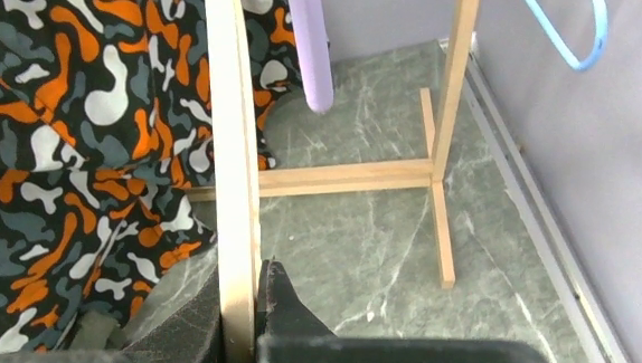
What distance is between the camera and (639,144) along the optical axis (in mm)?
446

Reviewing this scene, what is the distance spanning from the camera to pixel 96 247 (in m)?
0.45

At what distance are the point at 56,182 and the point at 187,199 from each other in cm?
16.9

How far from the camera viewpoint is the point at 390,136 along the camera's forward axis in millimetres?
660

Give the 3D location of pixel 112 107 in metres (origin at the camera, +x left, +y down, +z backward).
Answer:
(0.169, -0.060, -0.382)

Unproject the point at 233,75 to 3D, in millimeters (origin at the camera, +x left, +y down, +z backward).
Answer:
(19, -23, -106)

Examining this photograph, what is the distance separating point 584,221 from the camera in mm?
557

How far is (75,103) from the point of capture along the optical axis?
354 millimetres

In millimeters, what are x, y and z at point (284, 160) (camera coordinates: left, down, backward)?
(51, -28, -657)

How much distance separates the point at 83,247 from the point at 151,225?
0.13 metres

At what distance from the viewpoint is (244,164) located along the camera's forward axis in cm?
10.3

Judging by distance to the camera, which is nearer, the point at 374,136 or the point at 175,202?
the point at 175,202

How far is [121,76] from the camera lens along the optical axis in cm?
37.8

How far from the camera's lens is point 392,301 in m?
0.54

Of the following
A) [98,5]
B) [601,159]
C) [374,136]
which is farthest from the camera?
[374,136]

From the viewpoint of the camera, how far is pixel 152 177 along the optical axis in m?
0.48

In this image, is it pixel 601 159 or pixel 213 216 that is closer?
pixel 601 159

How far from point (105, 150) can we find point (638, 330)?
1.727 feet

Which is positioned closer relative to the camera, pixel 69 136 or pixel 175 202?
pixel 69 136

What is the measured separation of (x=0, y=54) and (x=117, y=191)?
198 mm

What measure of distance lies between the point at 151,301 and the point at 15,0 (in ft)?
1.19

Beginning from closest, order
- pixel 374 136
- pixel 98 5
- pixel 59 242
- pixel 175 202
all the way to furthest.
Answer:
pixel 98 5, pixel 59 242, pixel 175 202, pixel 374 136

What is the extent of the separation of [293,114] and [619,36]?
39.0 centimetres
